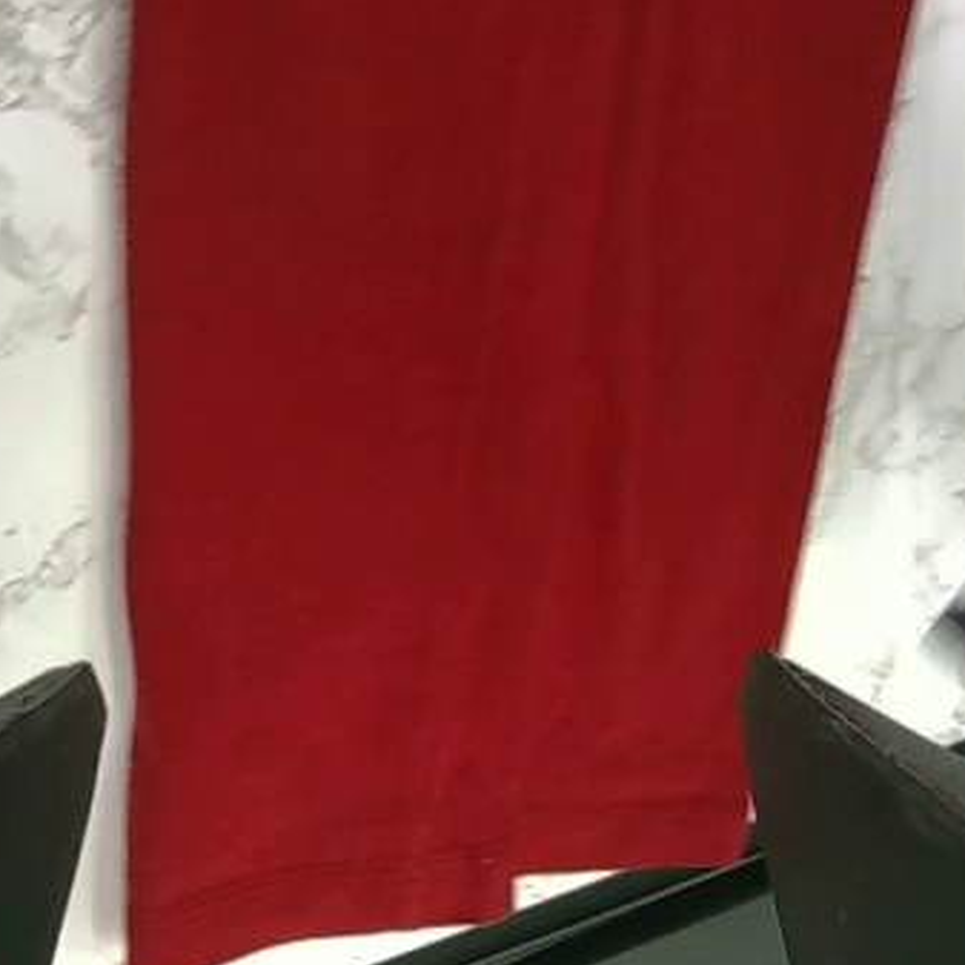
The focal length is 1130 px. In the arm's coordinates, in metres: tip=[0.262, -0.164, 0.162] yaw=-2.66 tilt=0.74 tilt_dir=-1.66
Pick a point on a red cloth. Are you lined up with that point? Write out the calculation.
Red cloth: at (505, 136)
Where the gripper would land if lowered vertically: (156, 468)
Gap right in the picture ~ 0.094 m
Gap up in the picture ~ 0.081 m
Picture right, in the arm's axes = (cos(yaw), sin(yaw)) = (cos(-2.66), sin(-2.66)) = (-0.886, -0.463)
Picture up, in the arm's axes = (-sin(yaw), cos(yaw)) = (0.463, -0.886)
Move = gap right * picture right + gap up * picture up = 0.094 * (-0.886, -0.463) + 0.081 * (0.463, -0.886) = (-0.046, -0.115) m
Goal = tip + move = (0.262, -0.164) + (-0.046, -0.115) = (0.216, -0.279) m
Distance to move = sqrt((-0.046)**2 + (-0.115)**2) = 0.124 m
Lined up (within 0.02 m)? 0.124 >= 0.02, so no
